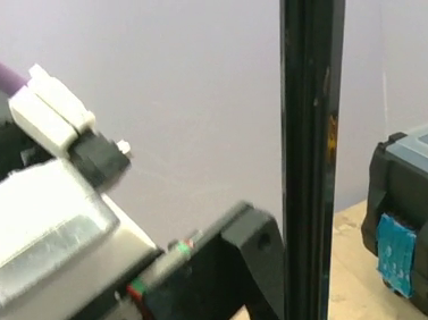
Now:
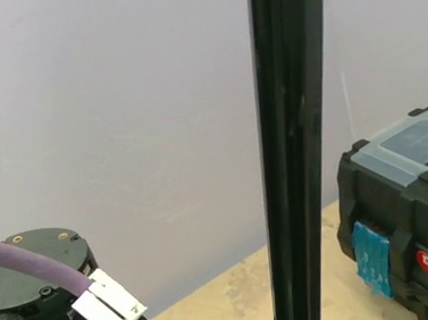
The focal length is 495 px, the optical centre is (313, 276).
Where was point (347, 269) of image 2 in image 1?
[367, 265]
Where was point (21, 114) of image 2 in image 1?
[60, 62]
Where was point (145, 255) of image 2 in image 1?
[163, 228]
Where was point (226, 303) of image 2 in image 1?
hidden
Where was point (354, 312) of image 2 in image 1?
[368, 311]
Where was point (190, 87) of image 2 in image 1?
[231, 63]
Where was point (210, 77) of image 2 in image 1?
[253, 56]
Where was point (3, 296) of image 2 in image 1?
moved
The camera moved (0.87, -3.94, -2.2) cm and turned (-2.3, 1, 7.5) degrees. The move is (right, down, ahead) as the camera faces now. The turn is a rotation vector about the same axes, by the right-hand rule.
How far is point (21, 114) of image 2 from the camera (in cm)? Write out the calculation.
Same point in image 1: (60, 62)
Lens distortion: too large to triangulate
Estimated depth ≈ 58.9 cm
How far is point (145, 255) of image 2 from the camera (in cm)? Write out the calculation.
Same point in image 1: (163, 228)
Lens distortion: small
Corrected for the turn = (163, 228) rotated by (2.3, -1, -7.5) degrees = (147, 228)
Parallax in y = 228 - 255 = -27 px
Pixels from centre = 228 - 276 = -48 px
Depth = (focal length · move down - pixels from centre · move ahead) / parallax = (495 · (-3.94) - (-48) · (-2.2)) / (-27) = (-1950.3 - 105.6) / (-27) = -2055.9 / (-27) = 76.1 cm
